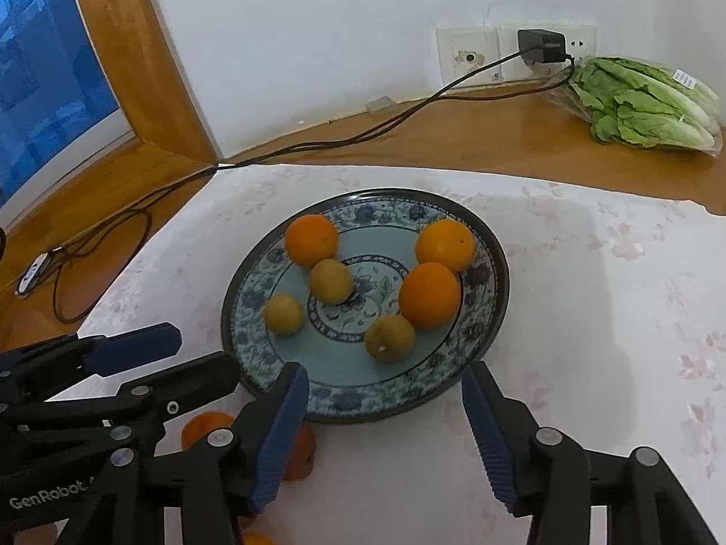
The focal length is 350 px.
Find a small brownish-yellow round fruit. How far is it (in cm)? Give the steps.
Location: (330, 277)
Opposite edges: (331, 259), (331, 304)
Apparent span = 304 − 259 = 45 px
True span ≈ 2.7 cm
Distance from the camera = focal length × true span ÷ apparent span = 350 × 2.7 ÷ 45 = 21.0 cm
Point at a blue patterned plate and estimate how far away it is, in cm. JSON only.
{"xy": [378, 223], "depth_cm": 25.5}
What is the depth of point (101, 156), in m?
0.384
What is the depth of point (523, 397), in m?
0.159
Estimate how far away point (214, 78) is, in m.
0.360
